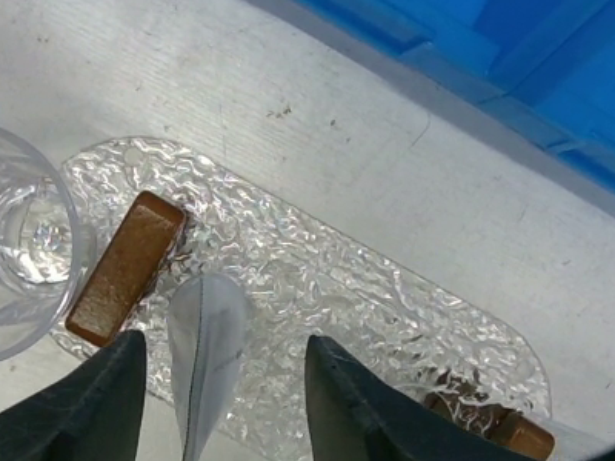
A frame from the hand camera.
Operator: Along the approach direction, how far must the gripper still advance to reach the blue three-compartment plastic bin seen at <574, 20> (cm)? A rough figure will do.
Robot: Approximately 12 centimetres.
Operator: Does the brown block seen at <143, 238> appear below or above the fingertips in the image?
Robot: The brown block seen at <143, 238> appears above the fingertips in the image.
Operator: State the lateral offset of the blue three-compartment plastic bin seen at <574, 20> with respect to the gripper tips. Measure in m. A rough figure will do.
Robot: I'd say 0.12 metres to the right.
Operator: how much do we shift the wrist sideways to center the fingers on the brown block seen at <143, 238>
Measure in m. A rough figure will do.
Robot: Something like 0.03 metres to the left.
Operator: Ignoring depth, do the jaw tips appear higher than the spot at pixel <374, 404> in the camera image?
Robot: Yes.
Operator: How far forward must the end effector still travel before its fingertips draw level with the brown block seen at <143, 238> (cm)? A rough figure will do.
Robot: Close to 7 centimetres.
